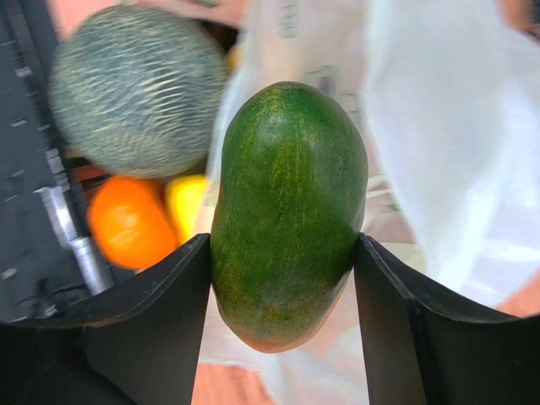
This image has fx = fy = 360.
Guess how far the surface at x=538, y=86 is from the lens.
28.3 cm, roughly.
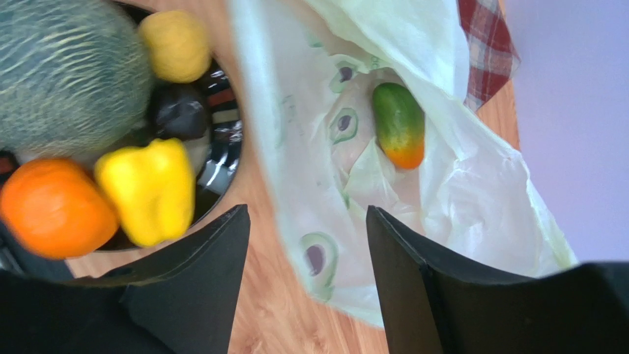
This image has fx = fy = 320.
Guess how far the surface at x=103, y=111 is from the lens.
20.4 cm, roughly.
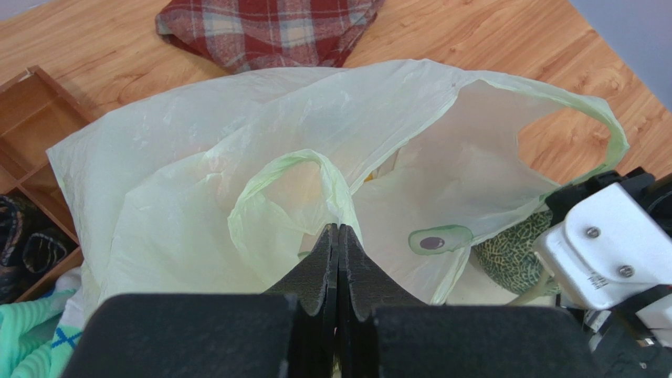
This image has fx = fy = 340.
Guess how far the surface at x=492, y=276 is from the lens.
37.2 cm, roughly.
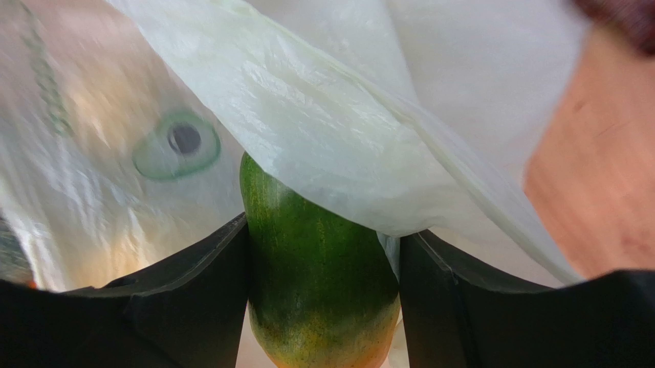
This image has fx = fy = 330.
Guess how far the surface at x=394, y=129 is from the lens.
10.3 cm, roughly.
